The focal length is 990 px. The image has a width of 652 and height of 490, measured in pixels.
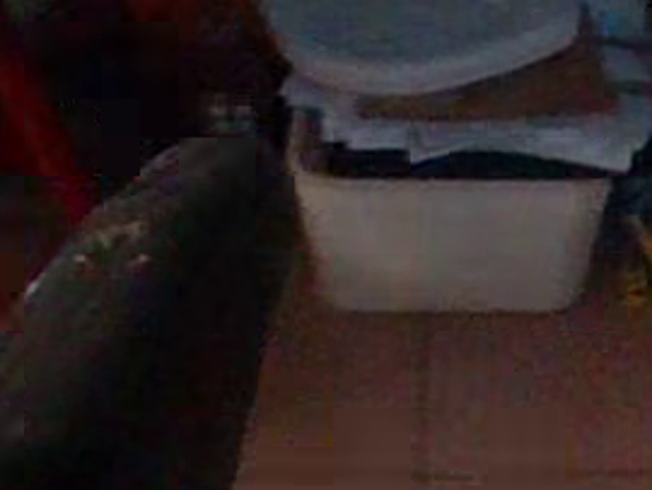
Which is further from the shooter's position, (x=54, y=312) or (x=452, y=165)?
(x=452, y=165)

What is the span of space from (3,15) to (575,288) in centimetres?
57.3

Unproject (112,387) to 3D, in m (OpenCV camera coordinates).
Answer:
(-0.013, 0.009, 0.068)

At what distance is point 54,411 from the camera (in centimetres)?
6.6

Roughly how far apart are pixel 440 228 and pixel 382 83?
0.147 metres

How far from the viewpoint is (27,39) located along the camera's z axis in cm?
103.2

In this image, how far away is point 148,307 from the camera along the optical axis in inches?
2.86

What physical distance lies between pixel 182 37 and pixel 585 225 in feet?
1.510

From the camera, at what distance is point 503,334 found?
0.951 m

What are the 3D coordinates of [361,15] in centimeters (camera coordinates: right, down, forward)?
(3.2, -21.2, 90.5)

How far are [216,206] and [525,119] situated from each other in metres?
0.795

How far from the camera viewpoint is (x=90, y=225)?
80mm

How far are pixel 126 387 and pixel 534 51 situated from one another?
2.821ft

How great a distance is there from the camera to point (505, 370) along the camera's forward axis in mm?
926

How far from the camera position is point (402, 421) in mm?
900

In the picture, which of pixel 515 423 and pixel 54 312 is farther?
pixel 515 423

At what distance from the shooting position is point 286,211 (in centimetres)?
10.2

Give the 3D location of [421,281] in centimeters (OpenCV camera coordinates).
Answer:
(9.2, 3.4, 94.8)

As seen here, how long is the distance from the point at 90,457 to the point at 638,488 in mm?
859

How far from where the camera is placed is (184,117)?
1107mm
